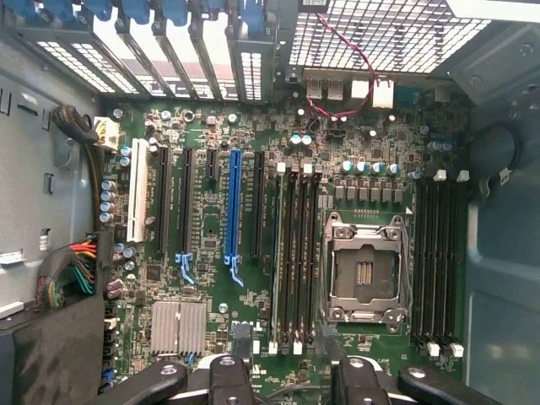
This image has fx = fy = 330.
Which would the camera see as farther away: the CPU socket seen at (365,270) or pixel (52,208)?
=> Looks like the CPU socket seen at (365,270).
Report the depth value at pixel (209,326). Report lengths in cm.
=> Somewhere near 28.7 cm.
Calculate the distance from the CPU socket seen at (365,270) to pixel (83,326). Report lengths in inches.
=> 8.8 in
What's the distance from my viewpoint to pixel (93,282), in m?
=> About 0.262 m from the camera.
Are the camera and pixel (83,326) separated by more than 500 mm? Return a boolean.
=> False
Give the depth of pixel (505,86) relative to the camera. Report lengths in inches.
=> Around 8.5 in.
